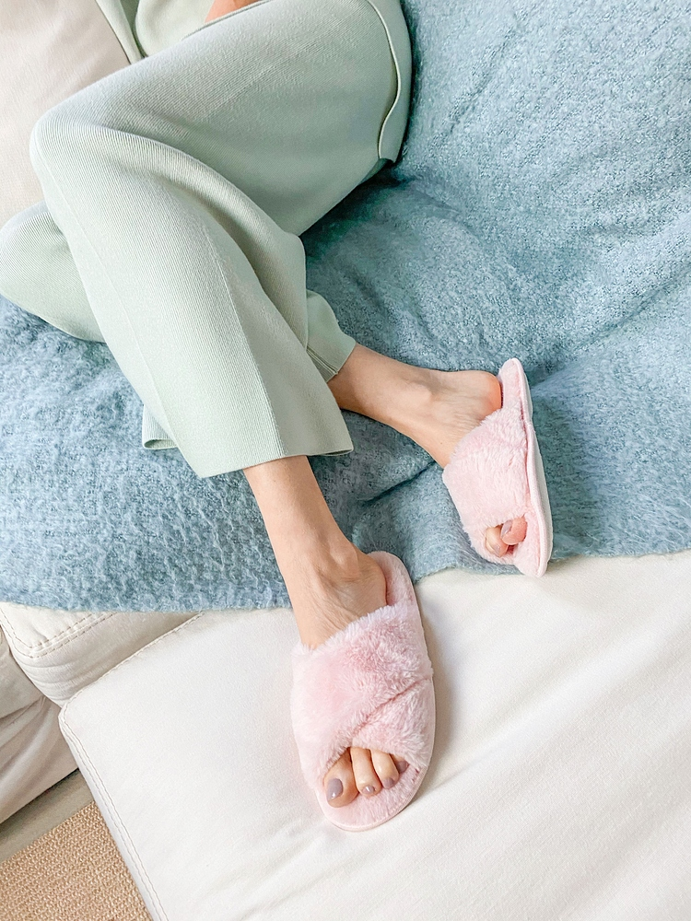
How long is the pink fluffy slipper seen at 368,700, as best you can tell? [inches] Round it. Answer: 9 inches
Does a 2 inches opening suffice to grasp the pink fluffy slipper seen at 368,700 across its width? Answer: no
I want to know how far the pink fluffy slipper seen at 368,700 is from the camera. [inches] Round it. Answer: 31 inches
